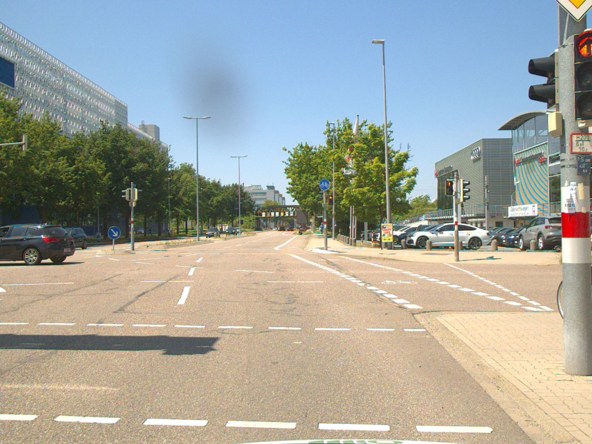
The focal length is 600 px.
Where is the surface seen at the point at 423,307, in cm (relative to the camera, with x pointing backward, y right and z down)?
(-1039, 223, 143)

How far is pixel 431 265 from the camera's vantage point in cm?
2005

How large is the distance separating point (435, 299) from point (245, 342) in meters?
5.12

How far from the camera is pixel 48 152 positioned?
63.7 meters

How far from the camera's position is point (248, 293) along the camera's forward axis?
1252 cm

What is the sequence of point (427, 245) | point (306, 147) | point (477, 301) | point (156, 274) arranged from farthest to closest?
point (306, 147) > point (427, 245) > point (156, 274) > point (477, 301)

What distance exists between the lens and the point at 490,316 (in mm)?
9217

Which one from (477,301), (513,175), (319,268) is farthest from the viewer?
(513,175)

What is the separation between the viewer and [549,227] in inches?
1061

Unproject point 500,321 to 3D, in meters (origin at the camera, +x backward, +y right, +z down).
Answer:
(-8.77, 3.05, 1.41)

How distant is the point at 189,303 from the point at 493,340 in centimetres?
563

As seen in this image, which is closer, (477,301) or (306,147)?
(477,301)

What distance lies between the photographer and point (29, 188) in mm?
66678

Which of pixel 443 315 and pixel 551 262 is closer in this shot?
pixel 443 315

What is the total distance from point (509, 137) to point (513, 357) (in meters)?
73.1

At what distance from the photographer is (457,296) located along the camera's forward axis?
39.1 ft

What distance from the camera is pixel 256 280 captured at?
15271mm

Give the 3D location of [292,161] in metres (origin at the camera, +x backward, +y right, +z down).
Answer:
(-66.59, -0.44, -6.38)

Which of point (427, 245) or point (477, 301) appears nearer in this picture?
point (477, 301)

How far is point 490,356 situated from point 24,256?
62.2ft

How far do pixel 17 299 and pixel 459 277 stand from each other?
409 inches

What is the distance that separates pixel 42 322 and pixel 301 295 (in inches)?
197

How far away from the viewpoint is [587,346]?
703 cm
